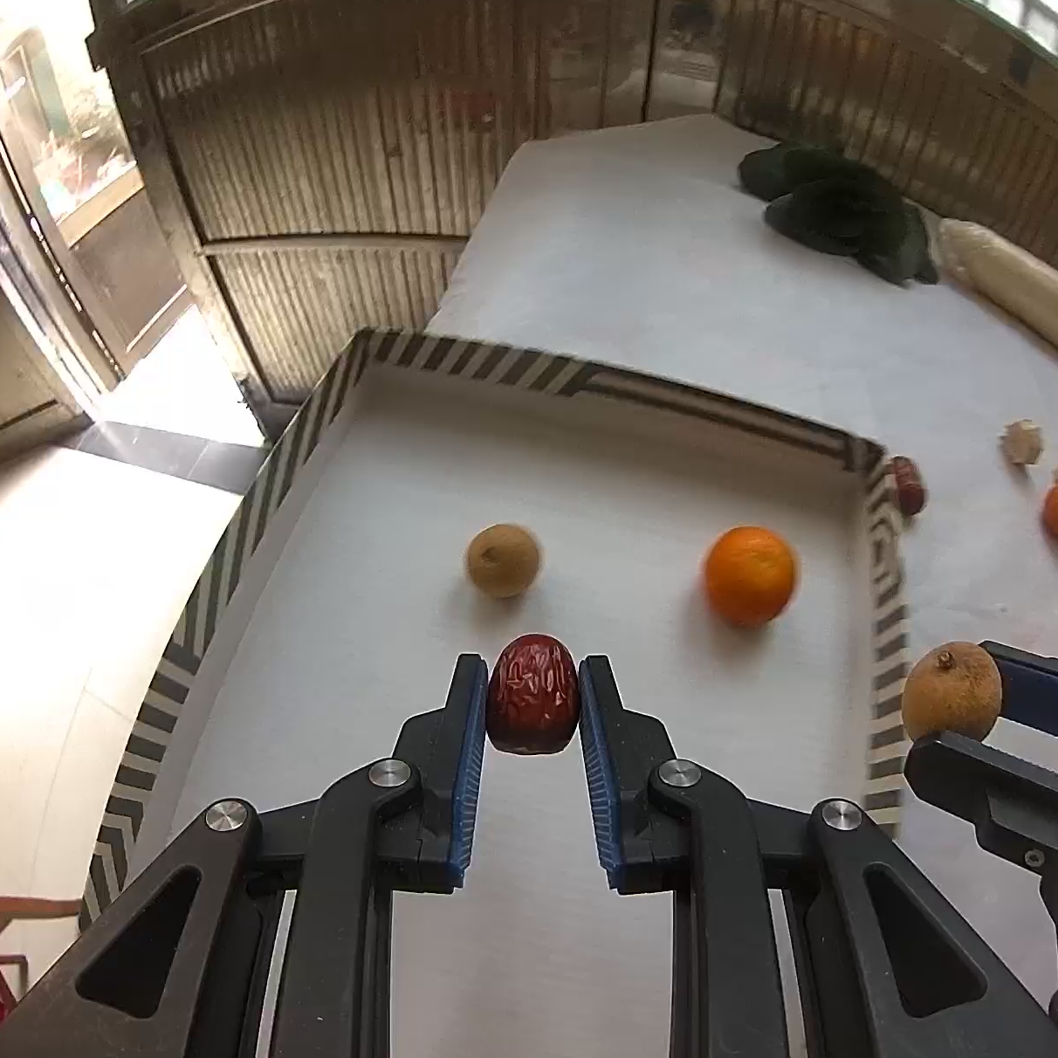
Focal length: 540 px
Q1. The brown longan at [504, 559] less wide than 0.01 metres?
A1. no

Q2. Let me know the depth of the orange at [748, 574]. Answer in m.
A2. ~0.161 metres

Q3. Which is closer to the camera if you compare the red date at [532, 694] and the striped-rim tray at [598, 382]?
A3. the red date

